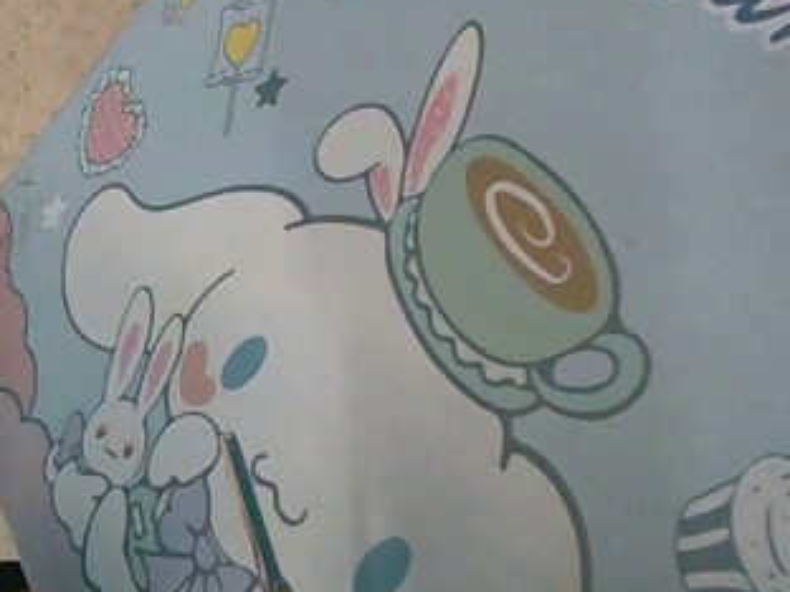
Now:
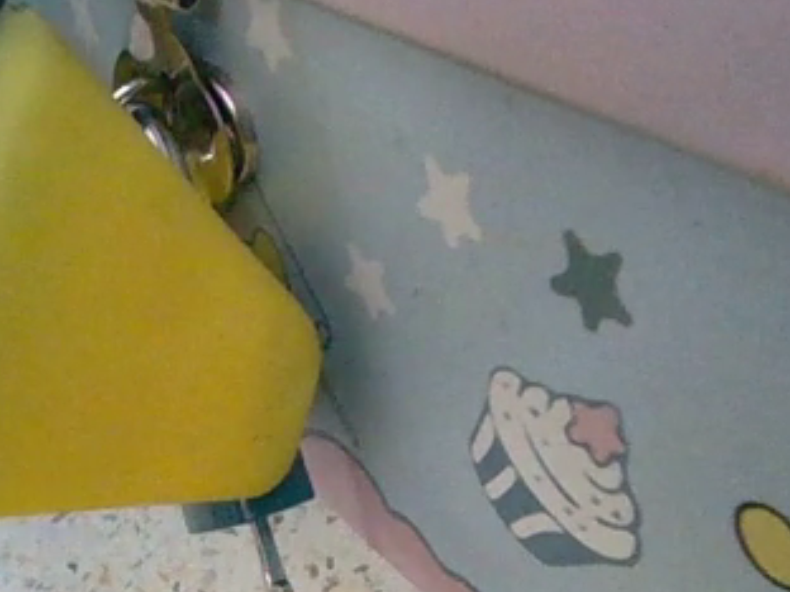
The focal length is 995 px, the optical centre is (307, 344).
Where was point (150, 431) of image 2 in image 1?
out of view
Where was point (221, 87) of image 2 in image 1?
out of view
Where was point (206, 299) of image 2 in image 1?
out of view
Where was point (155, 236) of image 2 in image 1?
out of view
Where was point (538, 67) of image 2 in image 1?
out of view
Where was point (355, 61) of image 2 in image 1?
out of view
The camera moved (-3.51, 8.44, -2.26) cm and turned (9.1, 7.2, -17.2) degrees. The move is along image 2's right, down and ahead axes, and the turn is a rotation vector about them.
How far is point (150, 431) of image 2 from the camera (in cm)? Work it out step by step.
Same point in image 1: out of view, so can't triangulate
Depth by eye ~ 7.4 cm
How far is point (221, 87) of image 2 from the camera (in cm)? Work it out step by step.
Same point in image 1: out of view, so can't triangulate
Depth by eye ~ 9.7 cm
